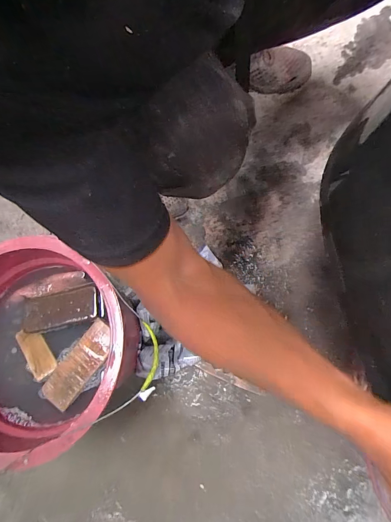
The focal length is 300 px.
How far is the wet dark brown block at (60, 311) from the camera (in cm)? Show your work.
Edge pixels: (22, 318), (97, 301)
Physical span ~ 11.7 cm
Span in the image = sqrt((97 - 22)**2 + (318 - 301)**2) = 77 px
Depth = focal length * physical span / span in the image = 300 * 11.7 / 77 = 45.6 cm
